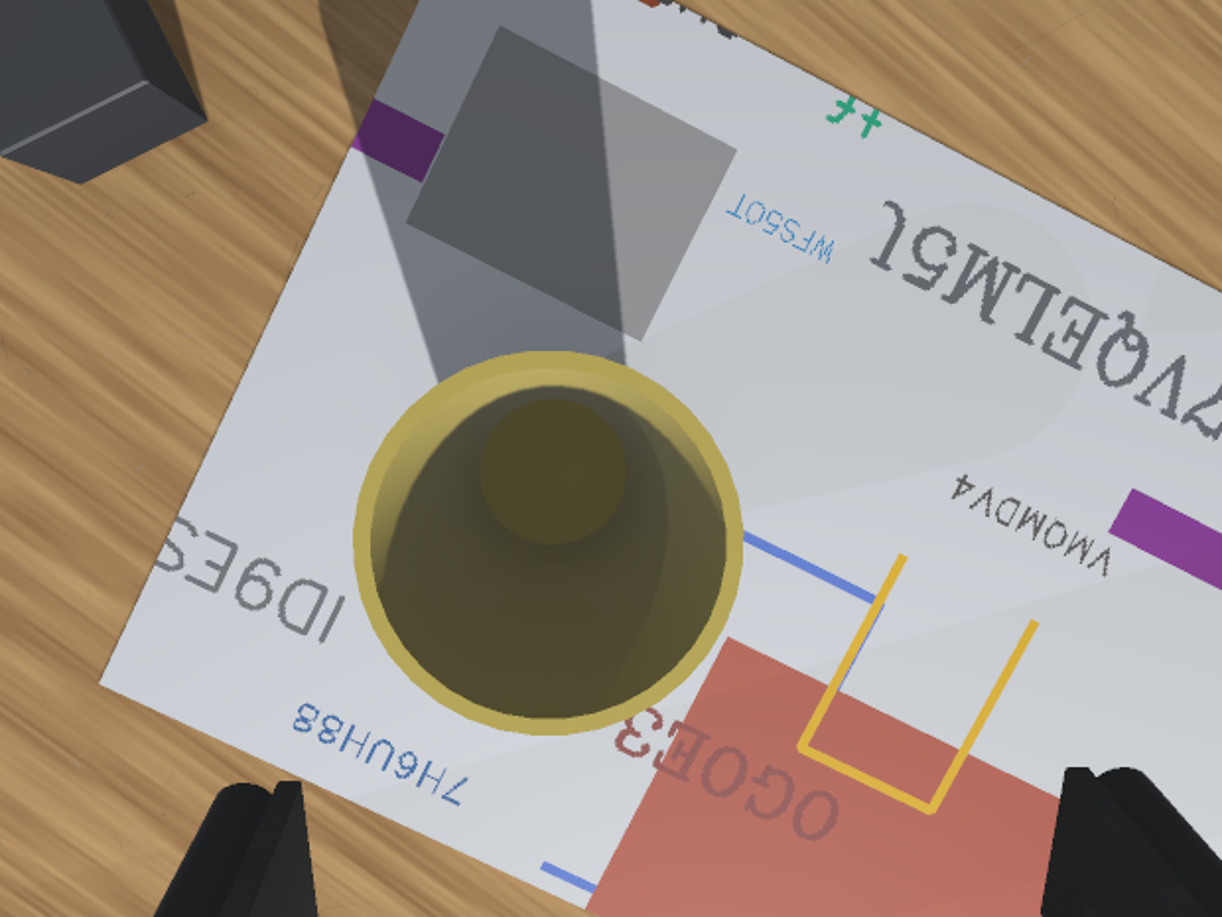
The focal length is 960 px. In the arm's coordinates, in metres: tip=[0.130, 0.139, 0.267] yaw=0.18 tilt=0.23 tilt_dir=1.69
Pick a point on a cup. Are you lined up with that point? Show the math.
Cup: at (548, 543)
Spot straight below the gripper: (603, 529)
Error right in the picture: about -0.015 m
Error up in the picture: about -0.004 m
Picture right, in the arm's axes = (cos(yaw), sin(yaw)) = (cos(0.18), sin(0.18)) = (0.984, 0.179)
Picture up, in the arm's axes = (-sin(yaw), cos(yaw)) = (-0.179, 0.984)
Move = error right * picture right + error up * picture up = -0.015 * (0.984, 0.179) + (-0.004) * (-0.179, 0.984) = (-0.014, -0.007) m
Target = tip + move = (0.130, 0.139) + (-0.014, -0.007) = (0.116, 0.132) m
Length of the move = sqrt((-0.014)^2 + (-0.007)^2) = 0.016 m
Lined up (within 0.02 m)? 0.016 < 0.02, so yes
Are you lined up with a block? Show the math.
Block: at (64, 68)
Spot straight below the gripper: (603, 529)
Error right in the picture: about -0.125 m
Error up in the picture: about 0.116 m
Picture right, in the arm's axes = (cos(yaw), sin(yaw)) = (cos(0.18), sin(0.18)) = (0.984, 0.179)
Picture up, in the arm's axes = (-sin(yaw), cos(yaw)) = (-0.179, 0.984)
Move = error right * picture right + error up * picture up = -0.125 * (0.984, 0.179) + 0.116 * (-0.179, 0.984) = (-0.144, 0.092) m
Target = tip + move = (0.130, 0.139) + (-0.144, 0.092) = (-0.014, 0.231) m
Length of the move = sqrt((-0.144)^2 + 0.092^2) = 0.171 m
Lined up (within 0.02 m)? 0.171 >= 0.02, so no
